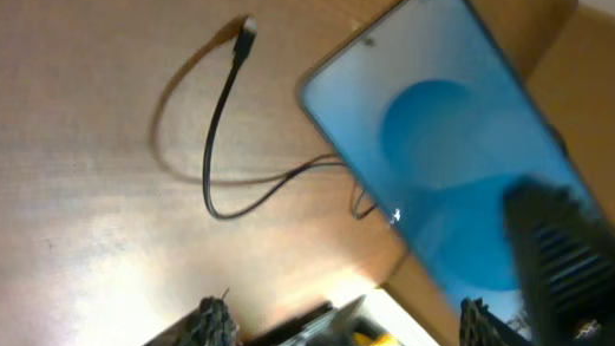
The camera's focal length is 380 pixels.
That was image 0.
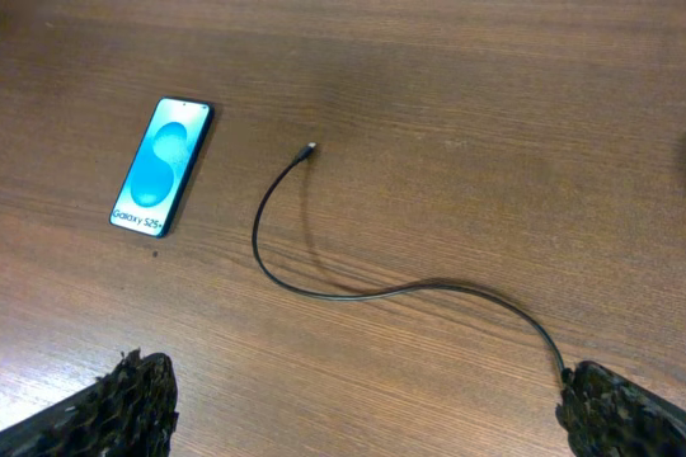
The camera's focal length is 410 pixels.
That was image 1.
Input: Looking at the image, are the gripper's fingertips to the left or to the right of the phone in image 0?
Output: left
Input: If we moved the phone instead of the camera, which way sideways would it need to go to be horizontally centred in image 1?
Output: right
